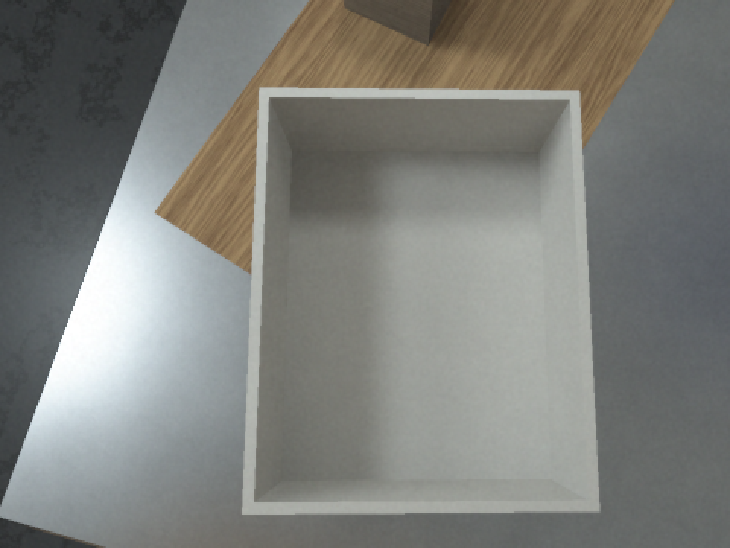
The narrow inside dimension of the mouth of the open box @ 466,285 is 0.17 m.
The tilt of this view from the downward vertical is 10 deg.
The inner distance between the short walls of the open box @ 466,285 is 0.22 m.
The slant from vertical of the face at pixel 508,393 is 90 deg.
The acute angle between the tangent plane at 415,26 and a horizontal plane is 90 deg.
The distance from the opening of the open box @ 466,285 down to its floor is 0.08 m.
